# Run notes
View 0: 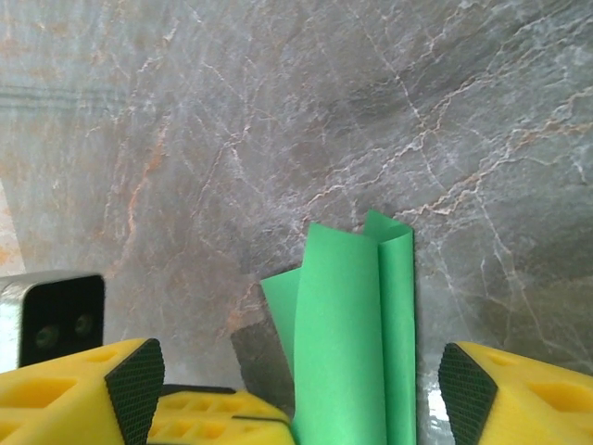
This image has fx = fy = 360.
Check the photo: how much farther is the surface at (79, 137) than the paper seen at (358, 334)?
Close to 17.4 cm.
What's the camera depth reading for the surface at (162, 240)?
The camera is 21.7 cm from the surface at (162, 240).
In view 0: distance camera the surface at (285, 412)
16.6 cm or so.
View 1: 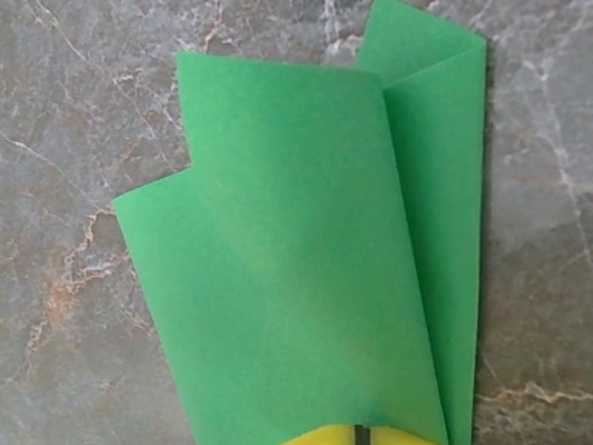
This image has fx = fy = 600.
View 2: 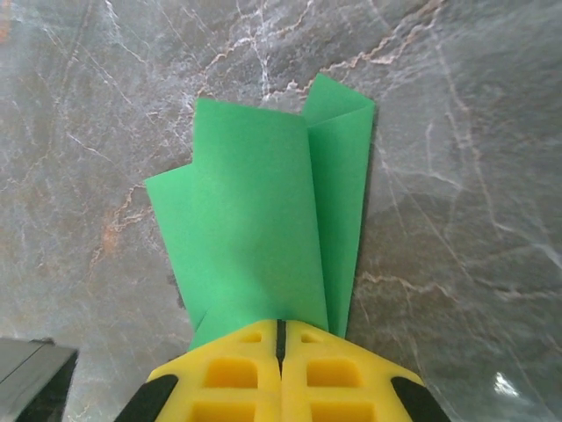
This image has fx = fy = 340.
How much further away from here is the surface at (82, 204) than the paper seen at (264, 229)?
That's about 5.8 cm.
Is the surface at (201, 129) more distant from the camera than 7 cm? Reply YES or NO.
YES
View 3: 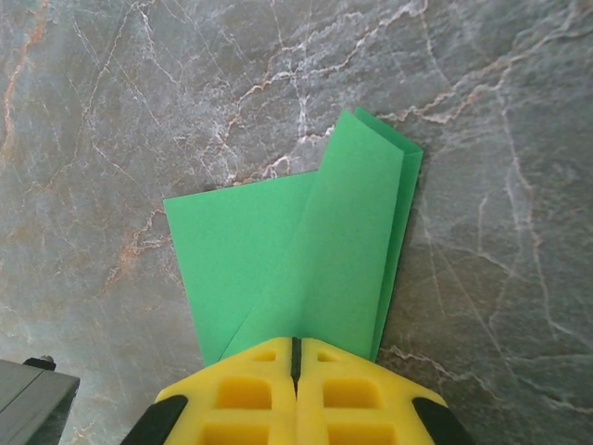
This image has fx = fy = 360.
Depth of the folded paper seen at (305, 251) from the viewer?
It's roughly 8.4 cm from the lens.
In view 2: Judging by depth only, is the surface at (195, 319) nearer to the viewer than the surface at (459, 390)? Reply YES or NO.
NO
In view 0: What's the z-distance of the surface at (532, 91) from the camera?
Depth: 8.0 cm.
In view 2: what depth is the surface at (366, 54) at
Close to 7.2 cm.
